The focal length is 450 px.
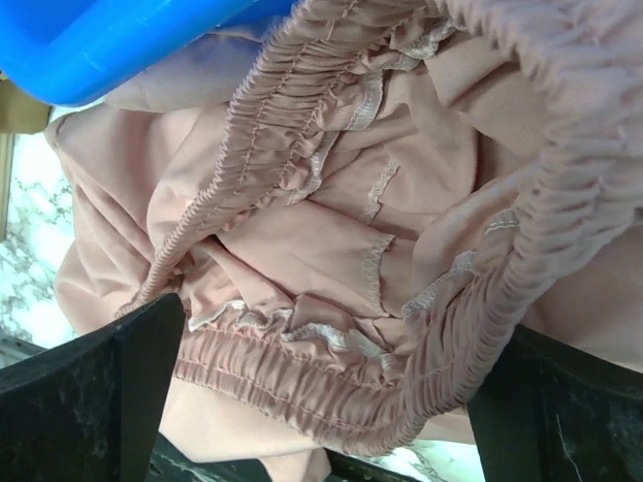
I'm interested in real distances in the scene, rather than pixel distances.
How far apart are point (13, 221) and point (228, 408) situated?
402 mm

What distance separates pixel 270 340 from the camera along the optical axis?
0.668 feet

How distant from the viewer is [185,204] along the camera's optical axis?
0.24 meters

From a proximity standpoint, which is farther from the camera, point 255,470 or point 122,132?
point 255,470

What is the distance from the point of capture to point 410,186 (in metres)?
0.17

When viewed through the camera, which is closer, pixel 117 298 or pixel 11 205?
pixel 117 298

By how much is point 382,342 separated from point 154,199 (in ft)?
0.51

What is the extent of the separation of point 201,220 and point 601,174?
158 millimetres

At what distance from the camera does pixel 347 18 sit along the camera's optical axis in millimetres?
116

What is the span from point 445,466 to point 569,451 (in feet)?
0.68

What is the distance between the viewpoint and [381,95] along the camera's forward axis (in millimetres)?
149

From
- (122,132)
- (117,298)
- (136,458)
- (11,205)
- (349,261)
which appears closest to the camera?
(136,458)

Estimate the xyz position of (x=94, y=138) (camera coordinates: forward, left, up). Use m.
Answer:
(0.272, 0.137, 0.061)

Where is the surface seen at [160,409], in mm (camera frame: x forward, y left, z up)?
(132, 47, -50)

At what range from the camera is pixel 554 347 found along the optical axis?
0.09 metres

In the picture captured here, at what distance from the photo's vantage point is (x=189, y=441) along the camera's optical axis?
12.83 inches

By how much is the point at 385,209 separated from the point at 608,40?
0.347 ft

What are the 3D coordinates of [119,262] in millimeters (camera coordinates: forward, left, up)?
(302, 135, -15)

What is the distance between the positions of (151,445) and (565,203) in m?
0.12

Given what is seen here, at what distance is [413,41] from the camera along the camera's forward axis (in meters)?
0.13

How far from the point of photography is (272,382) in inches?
7.57

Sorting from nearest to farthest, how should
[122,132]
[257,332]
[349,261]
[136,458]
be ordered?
[136,458] < [349,261] < [257,332] < [122,132]

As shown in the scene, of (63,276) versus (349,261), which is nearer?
(349,261)
